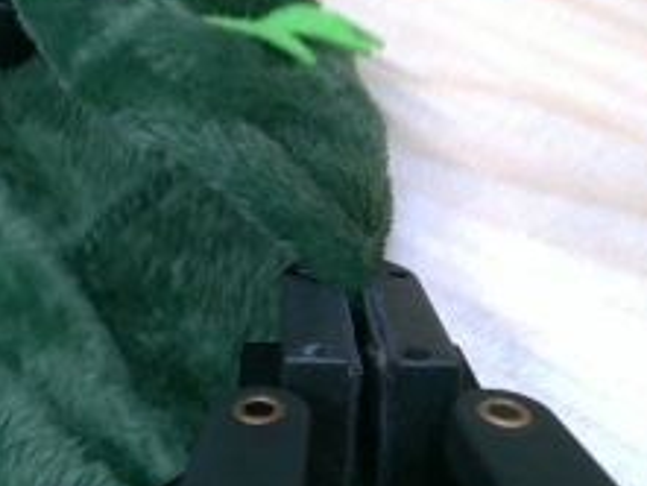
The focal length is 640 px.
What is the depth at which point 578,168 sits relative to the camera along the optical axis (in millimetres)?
140

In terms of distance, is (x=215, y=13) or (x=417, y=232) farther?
(x=417, y=232)

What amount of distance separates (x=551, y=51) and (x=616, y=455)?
92mm

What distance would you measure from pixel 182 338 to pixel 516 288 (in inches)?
2.67

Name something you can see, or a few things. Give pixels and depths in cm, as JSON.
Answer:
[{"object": "bright green tag", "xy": [291, 30], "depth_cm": 10.3}]

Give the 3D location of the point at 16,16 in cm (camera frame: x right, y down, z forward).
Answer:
(-5.8, -4.3, 11.7)

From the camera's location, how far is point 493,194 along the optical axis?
0.14m

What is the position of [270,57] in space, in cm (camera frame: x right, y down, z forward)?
(-0.8, -2.8, 9.5)

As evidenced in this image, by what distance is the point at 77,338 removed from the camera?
0.09 meters

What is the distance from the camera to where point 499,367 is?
0.400ft

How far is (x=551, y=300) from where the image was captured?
12.7 centimetres

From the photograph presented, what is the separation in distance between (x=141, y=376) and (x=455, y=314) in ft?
0.21

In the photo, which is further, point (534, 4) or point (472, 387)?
point (534, 4)

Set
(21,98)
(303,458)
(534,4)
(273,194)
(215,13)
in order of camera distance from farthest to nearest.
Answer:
(534,4), (21,98), (215,13), (273,194), (303,458)

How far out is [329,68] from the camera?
100 mm

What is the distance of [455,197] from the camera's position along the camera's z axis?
0.14m

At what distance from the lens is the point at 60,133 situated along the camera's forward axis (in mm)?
126
